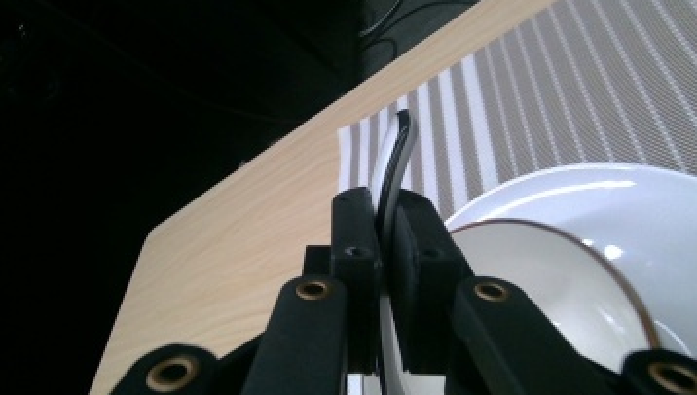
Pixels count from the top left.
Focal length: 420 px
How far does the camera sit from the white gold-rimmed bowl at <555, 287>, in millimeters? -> 168 millimeters.
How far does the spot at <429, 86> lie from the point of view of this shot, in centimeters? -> 37 centimeters.
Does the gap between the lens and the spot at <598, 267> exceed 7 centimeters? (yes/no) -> Yes.
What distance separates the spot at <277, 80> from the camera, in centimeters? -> 154 centimeters.
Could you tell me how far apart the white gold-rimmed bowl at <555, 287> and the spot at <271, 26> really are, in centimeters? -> 146 centimeters.
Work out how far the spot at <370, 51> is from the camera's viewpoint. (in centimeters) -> 184 centimeters.
